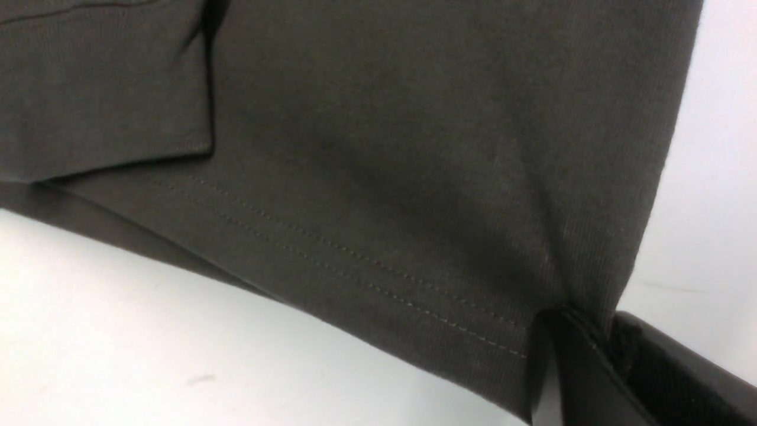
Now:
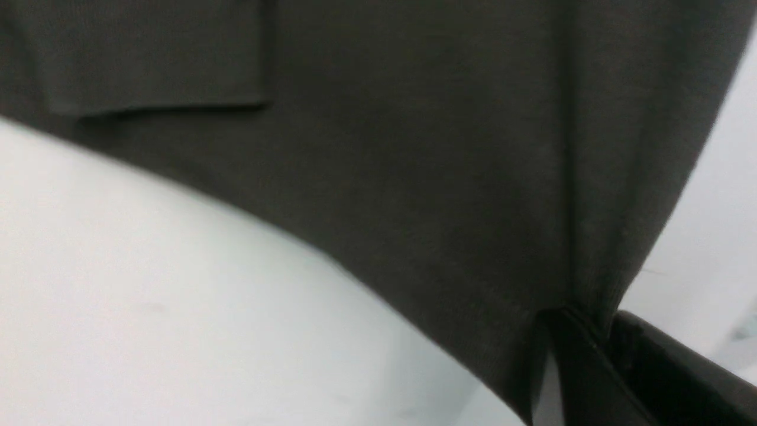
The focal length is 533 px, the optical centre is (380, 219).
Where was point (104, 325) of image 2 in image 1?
[156, 403]
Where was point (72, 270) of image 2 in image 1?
[120, 353]
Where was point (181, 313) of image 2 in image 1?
[227, 383]
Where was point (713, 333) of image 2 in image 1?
out of view
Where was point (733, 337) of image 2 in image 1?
out of view
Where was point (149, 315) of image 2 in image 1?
[197, 389]
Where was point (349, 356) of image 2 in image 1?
[395, 409]
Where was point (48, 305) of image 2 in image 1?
[102, 389]
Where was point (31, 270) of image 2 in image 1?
[82, 358]
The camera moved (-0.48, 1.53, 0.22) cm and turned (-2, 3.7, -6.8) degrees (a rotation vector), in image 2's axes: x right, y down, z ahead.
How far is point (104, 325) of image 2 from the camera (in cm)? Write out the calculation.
In image 1: (156, 403)
Lens distortion: small
Corrected for the turn = (156, 403) rotated by (2, -3.7, 6.8) degrees = (97, 358)
Disparity in y = 358 - 325 = 33 px
Pixels from centre = 358 - 219 = 139 px
Depth = (focal length * move down - pixels from centre * move ahead) / disparity = (533 * 1.53 - 139 * 0.22) / 33 = (815.49 - 30.58) / 33 = 784.91 / 33 = 23.8 cm
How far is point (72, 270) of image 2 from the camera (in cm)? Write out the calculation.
In image 1: (120, 353)
Lens distortion: small
Corrected for the turn = (120, 353) rotated by (2, -3.7, 6.8) degrees = (65, 303)
Disparity in y = 303 - 270 = 33 px
Pixels from centre = 303 - 219 = 84 px
Depth = (focal length * move down - pixels from centre * move ahead) / disparity = (533 * 1.53 - 84 * 0.22) / 33 = (815.49 - 18.48) / 33 = 797.01 / 33 = 24.2 cm
